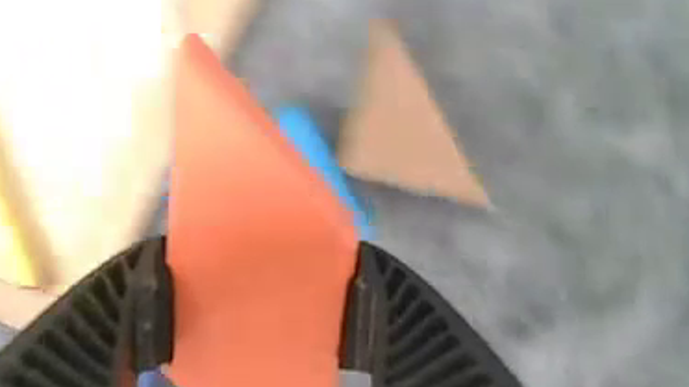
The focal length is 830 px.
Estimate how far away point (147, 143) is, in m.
0.175
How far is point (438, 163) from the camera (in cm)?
18.5
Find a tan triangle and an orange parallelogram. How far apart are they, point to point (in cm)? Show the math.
Tan triangle: pixel (408, 139), depth ≈ 18.3 cm
Orange parallelogram: pixel (258, 324), depth ≈ 12.3 cm
Offset across the image ≈ 4.0 cm
Depth offset = 18.3 − 12.3 = 6.0 cm
Distance = √(offset across the image² + depth offset²) = √(4.0² + 6.0²) = 7.2 cm
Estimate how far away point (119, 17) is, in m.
0.173
